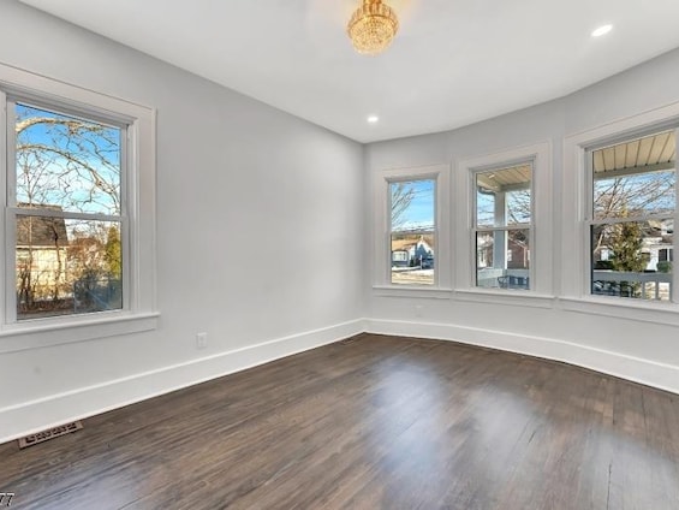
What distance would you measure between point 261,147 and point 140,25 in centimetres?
149

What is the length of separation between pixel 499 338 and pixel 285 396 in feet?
8.93

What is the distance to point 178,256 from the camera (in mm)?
3122

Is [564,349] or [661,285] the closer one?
[661,285]

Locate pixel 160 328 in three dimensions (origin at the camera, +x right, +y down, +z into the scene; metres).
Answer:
(-1.49, 0.62, 3.00)

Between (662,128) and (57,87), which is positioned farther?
(662,128)

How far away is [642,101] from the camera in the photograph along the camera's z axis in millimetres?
3216

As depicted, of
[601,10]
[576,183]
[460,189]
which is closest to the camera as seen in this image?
[601,10]

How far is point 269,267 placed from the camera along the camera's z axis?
12.9 feet

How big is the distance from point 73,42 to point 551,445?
4126mm

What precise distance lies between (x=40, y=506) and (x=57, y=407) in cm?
96

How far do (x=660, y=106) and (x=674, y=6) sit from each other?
90 centimetres

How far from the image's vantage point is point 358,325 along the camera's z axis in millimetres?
5133

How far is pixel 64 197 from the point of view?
2580 mm

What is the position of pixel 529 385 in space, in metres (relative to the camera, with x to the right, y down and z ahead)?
(1.65, 1.13, 3.18)

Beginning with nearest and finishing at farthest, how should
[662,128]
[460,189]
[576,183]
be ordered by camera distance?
1. [662,128]
2. [576,183]
3. [460,189]

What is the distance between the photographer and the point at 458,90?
358 cm

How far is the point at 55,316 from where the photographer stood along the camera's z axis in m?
2.53

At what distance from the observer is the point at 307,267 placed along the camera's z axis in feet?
14.4

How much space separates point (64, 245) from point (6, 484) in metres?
1.48

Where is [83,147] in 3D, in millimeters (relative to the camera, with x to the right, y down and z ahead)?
(-1912, -803, 2683)

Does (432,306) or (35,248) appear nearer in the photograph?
(35,248)

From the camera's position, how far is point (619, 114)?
3375 mm
